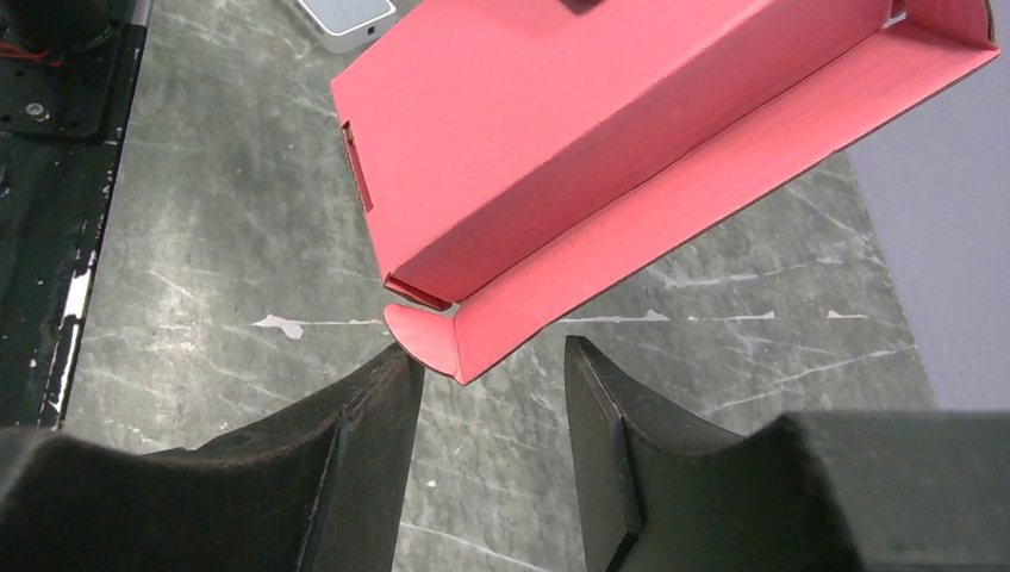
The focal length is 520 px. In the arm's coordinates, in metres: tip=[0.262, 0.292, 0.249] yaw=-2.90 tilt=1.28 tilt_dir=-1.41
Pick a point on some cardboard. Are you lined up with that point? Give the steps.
Cardboard: pixel (566, 134)
Where the gripper would land if lowered vertically: (494, 348)
Offset right in the picture ≈ 0.003 m
Offset up in the picture ≈ 0.031 m
Picture right, in the arm's axes = (cos(yaw), sin(yaw)) = (cos(-2.90), sin(-2.90)) = (-0.971, -0.239)
Picture up, in the arm's axes = (-sin(yaw), cos(yaw)) = (0.239, -0.971)
Move = offset right × picture right + offset up × picture up = 0.003 × (-0.971, -0.239) + 0.031 × (0.239, -0.971) = (0.004, -0.031) m
Target = tip + move = (0.262, 0.292) + (0.004, -0.031) = (0.266, 0.261) m
Length of the move = √(0.004² + (-0.031)²) = 0.031 m
Lined up (within 0.02 m)? 0.031 ≥ 0.02, so no
